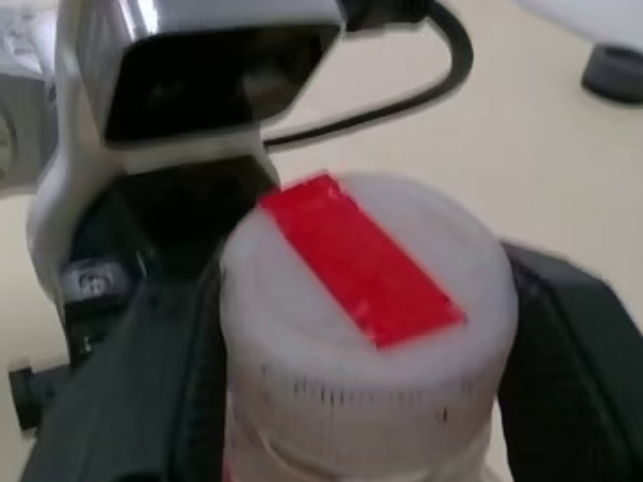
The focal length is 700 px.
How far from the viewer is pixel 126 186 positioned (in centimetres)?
15.5

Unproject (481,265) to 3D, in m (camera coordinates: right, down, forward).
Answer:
(0.020, 0.003, 0.087)

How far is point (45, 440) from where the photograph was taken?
0.209ft

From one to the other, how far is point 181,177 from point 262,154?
0.073 ft

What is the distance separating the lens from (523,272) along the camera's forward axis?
3.37 inches

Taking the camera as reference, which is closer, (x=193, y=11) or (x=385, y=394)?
(x=385, y=394)

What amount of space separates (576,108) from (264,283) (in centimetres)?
56.0

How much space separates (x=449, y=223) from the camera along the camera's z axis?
0.302 feet

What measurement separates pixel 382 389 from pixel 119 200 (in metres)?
0.097

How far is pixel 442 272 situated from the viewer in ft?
0.281

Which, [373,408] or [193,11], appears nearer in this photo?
[373,408]

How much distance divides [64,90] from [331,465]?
9.0cm

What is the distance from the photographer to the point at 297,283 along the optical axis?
8.6 centimetres

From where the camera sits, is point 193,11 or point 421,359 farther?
point 193,11

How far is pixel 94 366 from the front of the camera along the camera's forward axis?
0.229 ft

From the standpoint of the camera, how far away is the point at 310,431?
3.22 inches

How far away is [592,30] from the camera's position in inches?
28.70

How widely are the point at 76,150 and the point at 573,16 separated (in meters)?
0.713

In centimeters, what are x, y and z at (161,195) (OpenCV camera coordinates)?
(-3.6, -1.0, 15.6)

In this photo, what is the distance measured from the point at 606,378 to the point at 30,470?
54 mm

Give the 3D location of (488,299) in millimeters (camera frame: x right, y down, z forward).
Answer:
(20, 7, 83)
